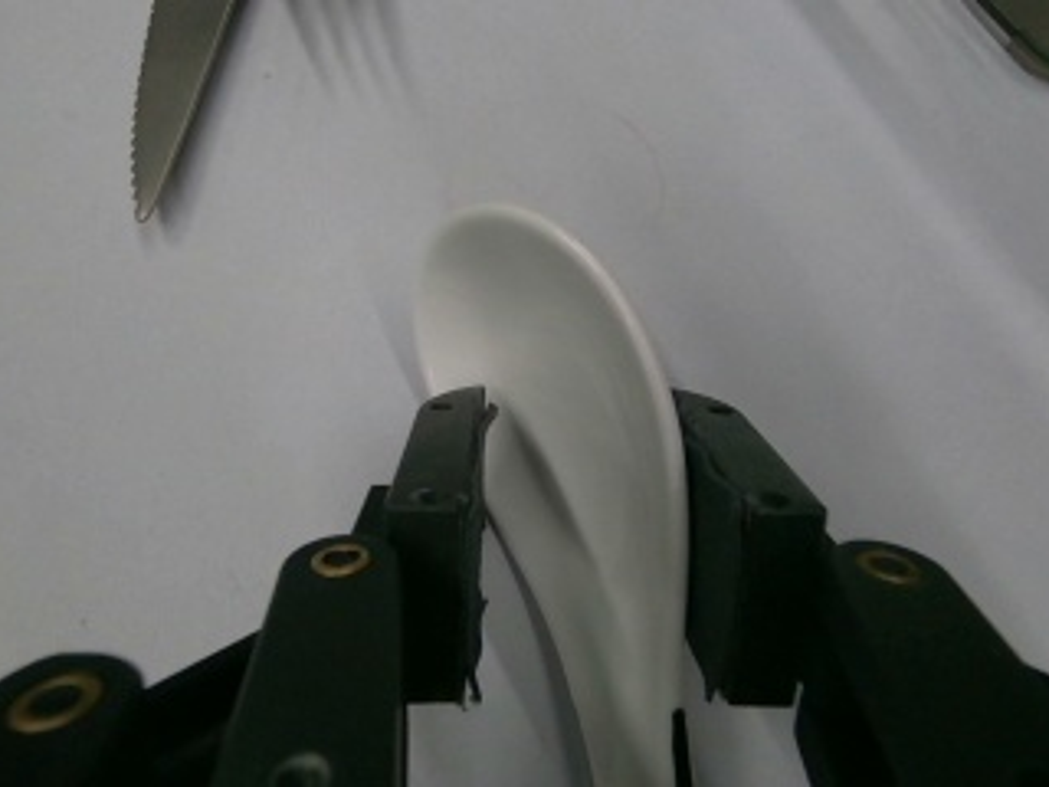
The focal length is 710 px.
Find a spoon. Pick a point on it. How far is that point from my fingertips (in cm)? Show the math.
Where the fingertips would meet: pixel (556, 448), depth ≈ 11.2 cm
Spoon: pixel (578, 427), depth ≈ 9.2 cm
Ahead = object depth − fingertip depth = 9.2 − 11.2 = -2.0 cm
Right of the fingertips ≈ 0.1 cm
Down from the fingertips ≈ -0.4 cm
Distance = √(ahead² + right² + down²) = √((-2.0)² + 0.1² + (-0.4)²) = 2.0 cm
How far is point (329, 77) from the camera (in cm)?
13.4
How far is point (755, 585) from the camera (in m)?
0.069
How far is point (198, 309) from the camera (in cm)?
12.0
